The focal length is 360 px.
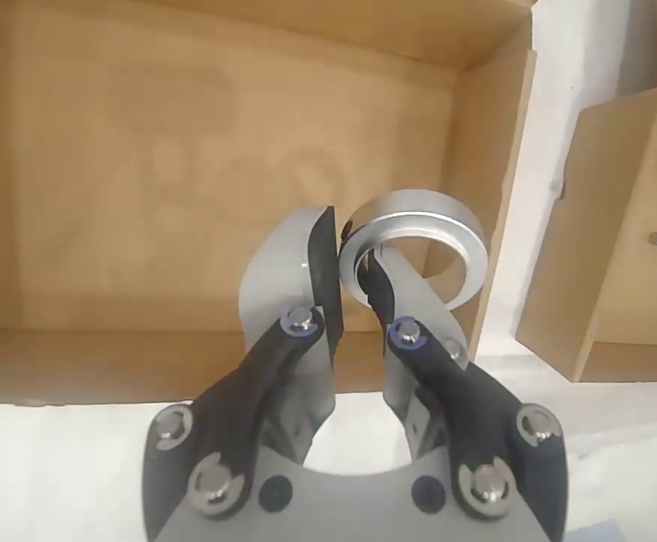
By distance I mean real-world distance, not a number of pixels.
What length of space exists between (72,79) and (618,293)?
0.467m

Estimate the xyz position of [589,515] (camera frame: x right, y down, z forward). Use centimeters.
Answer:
(32.5, 30.9, 43.0)

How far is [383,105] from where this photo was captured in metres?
0.237

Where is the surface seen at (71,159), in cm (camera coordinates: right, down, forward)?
(-15.1, -6.5, 21.3)

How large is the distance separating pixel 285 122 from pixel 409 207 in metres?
0.152

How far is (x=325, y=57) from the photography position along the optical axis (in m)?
0.222

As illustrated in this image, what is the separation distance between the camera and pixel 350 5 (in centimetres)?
18.9

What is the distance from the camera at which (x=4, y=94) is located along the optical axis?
196mm

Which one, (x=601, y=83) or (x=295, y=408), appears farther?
(x=601, y=83)

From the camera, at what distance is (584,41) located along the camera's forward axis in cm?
25.4

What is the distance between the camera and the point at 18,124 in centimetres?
20.2

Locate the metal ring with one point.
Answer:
(412, 206)

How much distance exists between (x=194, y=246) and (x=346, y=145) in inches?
4.76

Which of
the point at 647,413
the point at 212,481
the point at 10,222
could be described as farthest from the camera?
the point at 647,413

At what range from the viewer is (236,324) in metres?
0.261

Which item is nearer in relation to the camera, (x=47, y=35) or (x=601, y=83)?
(x=47, y=35)

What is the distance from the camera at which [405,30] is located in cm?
20.5

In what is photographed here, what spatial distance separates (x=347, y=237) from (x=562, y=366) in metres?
0.243
